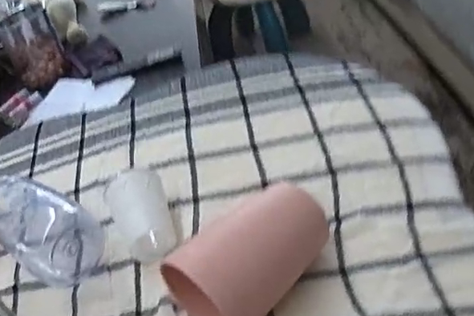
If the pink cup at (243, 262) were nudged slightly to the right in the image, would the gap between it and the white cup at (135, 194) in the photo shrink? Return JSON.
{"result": "no"}

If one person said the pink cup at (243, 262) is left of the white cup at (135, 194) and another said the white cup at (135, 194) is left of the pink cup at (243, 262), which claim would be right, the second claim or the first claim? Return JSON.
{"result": "the second claim"}

